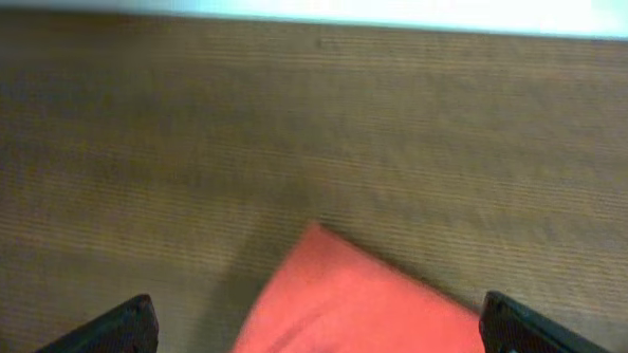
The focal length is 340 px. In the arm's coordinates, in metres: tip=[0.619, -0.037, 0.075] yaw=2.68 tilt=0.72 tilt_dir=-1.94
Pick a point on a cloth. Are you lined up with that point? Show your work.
Cloth: at (347, 321)
Where the gripper would land if lowered straight down: (330, 299)
Offset right in the image ≈ 0.008 m
Offset up in the image ≈ -0.011 m
Image right, in the arm's axes = (cos(yaw), sin(yaw)) = (cos(2.68), sin(2.68)) = (-0.895, 0.445)
Image up, in the arm's axes = (-sin(yaw), cos(yaw)) = (-0.445, -0.895)
Move = offset right × image right + offset up × image up = 0.008 × (-0.895, 0.445) + (-0.011) × (-0.445, -0.895) = (-0.002, 0.013) m
Goal = tip + move = (0.619, -0.037) + (-0.002, 0.013) = (0.617, -0.024) m
Length of the move = √((-0.002)² + 0.013²) = 0.013 m
Lined up (within 0.02 m)? 0.013 < 0.02, so yes
